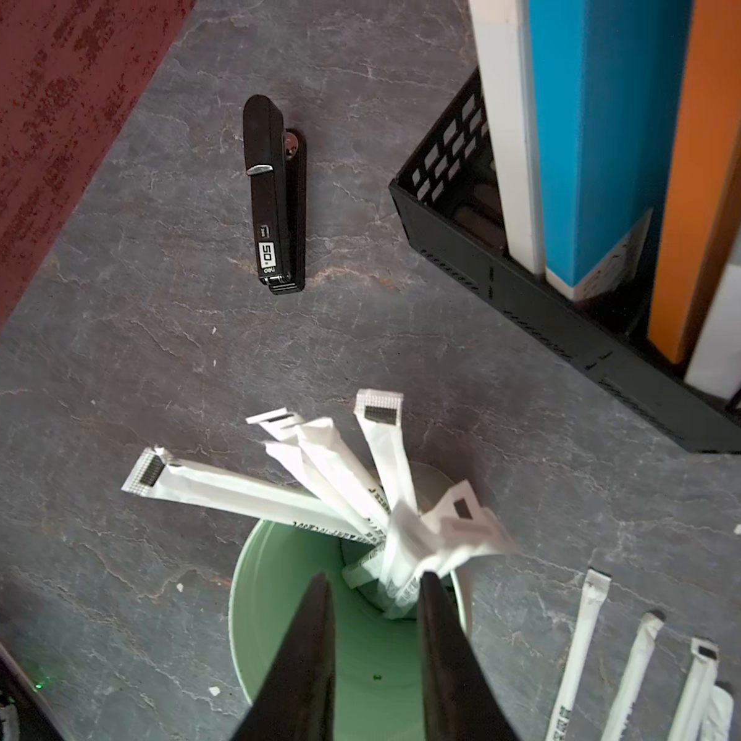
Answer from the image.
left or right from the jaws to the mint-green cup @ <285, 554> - Left.
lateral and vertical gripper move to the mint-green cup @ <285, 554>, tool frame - Left by 5 cm and down by 9 cm.
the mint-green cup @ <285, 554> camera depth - 22 cm.
